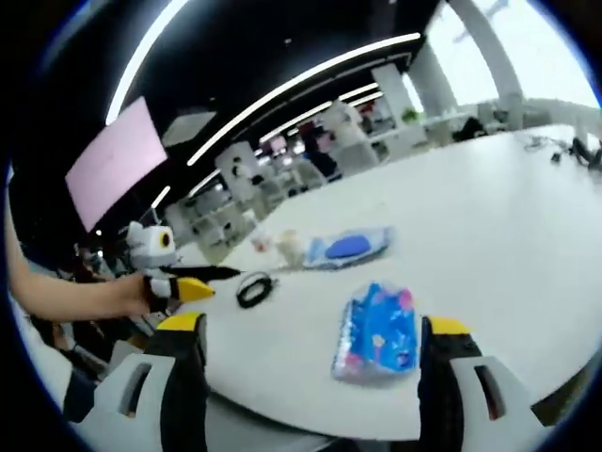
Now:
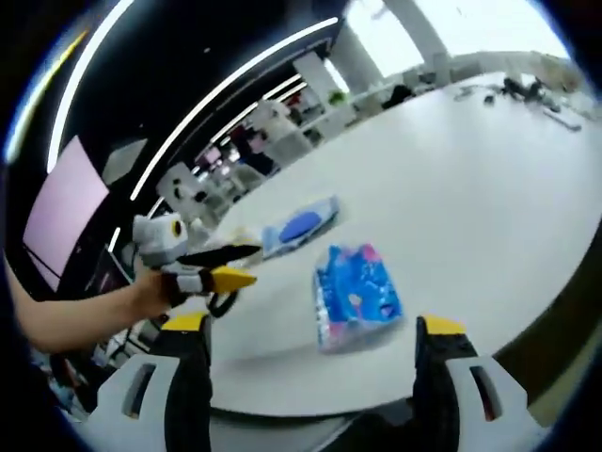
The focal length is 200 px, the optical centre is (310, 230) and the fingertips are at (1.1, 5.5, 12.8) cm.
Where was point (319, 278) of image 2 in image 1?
[352, 308]
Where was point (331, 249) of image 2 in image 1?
[372, 286]
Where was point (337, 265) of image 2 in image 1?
[373, 302]
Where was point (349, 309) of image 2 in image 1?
[369, 348]
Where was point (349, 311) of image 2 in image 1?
[369, 350]
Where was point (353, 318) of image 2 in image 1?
[369, 360]
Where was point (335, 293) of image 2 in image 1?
[362, 328]
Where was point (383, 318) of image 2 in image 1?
[396, 366]
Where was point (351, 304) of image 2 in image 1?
[373, 344]
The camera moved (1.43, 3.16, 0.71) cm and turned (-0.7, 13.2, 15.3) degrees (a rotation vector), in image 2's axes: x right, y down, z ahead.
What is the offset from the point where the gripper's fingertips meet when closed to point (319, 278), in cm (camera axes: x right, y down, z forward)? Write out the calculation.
Match in image 1: (352, 308)
Lens distortion: too large to triangulate
Estimated depth ~ 29.8 cm
Right of the camera ~ 1.3 cm
Down from the camera ~ 7.3 cm
From the fingertips = (right, down, depth) - fingertips = (1.3, 7.3, 29.8) - (1.1, 5.5, 12.8) = (0.2, 1.8, 17.0) cm
If I closed now, would that point be between the fingertips? no
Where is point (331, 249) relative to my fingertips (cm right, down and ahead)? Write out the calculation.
Match in image 1: (372, 286)
Lens distortion: too large to triangulate
Estimated depth ~ 28.4 cm
Right of the camera = (x - centre x) * depth / focal length = (331 - 310) * 28.4 / 200 = 3.0 cm
Down from the camera = (y - centre y) * depth / focal length = (249 - 230) * 28.4 / 200 = 2.7 cm
From the fingertips = (right, down, depth) - fingertips = (3.0, 2.7, 28.4) - (1.1, 5.5, 12.8) = (1.9, -2.8, 15.6) cm
If I closed now, would that point be between the fingertips? no
